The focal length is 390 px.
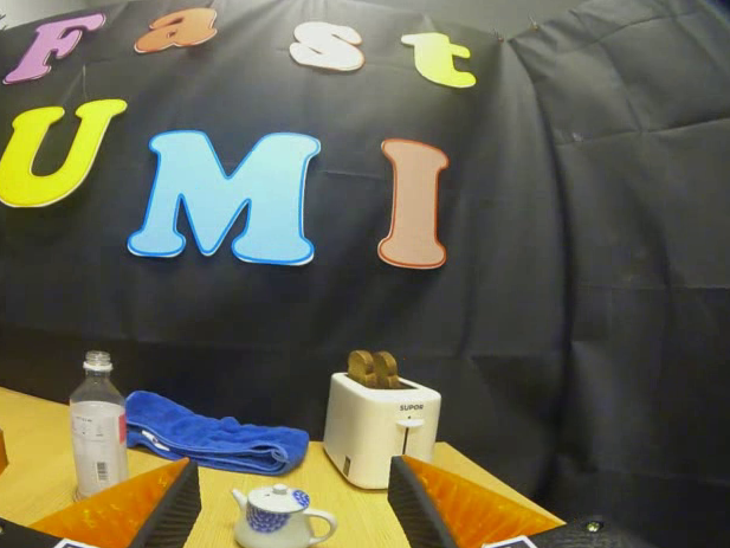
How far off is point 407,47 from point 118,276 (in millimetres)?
981

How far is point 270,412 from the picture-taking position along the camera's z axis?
64.1 cm

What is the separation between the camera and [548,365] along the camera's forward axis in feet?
2.202

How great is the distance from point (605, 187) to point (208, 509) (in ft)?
3.037

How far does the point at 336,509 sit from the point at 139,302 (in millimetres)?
501

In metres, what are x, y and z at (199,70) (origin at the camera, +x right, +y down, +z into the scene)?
(-0.347, -0.545, 0.699)

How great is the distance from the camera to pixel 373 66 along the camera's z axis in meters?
0.840

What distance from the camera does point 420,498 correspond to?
0.342 ft

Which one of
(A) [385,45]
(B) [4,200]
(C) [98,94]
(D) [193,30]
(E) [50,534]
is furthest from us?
(A) [385,45]

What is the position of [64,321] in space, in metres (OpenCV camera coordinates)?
(-0.546, 0.091, 0.533)

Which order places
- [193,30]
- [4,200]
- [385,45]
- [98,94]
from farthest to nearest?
1. [385,45]
2. [193,30]
3. [98,94]
4. [4,200]

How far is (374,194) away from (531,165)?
41.5 cm

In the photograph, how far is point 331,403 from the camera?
603 millimetres

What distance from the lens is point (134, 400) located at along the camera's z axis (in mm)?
528

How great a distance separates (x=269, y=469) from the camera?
0.459 metres

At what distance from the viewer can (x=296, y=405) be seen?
65.6cm

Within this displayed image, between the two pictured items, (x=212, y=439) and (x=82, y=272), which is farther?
(x=82, y=272)

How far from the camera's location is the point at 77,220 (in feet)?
1.827

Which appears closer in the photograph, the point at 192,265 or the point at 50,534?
the point at 50,534

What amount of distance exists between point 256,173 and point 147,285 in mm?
309

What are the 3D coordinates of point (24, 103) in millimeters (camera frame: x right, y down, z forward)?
(-761, -498, 535)

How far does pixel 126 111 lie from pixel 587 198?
3.259 ft

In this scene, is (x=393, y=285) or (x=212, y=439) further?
(x=393, y=285)
